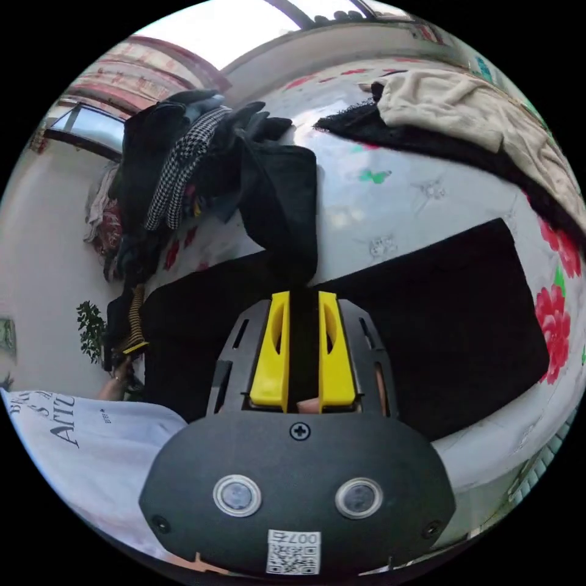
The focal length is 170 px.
The floral bed at pixel (397, 189) lies at roughly 21.3 cm from the camera.
The front-to-back separation from point (316, 236) back to point (217, 204) is 17.5 cm.
The camera depth at point (372, 190) is 23.4 cm.
Point (431, 315) has a depth from the camera of 16.6 cm.
Of point (231, 246) and point (342, 173), the shallower in depth is point (342, 173).
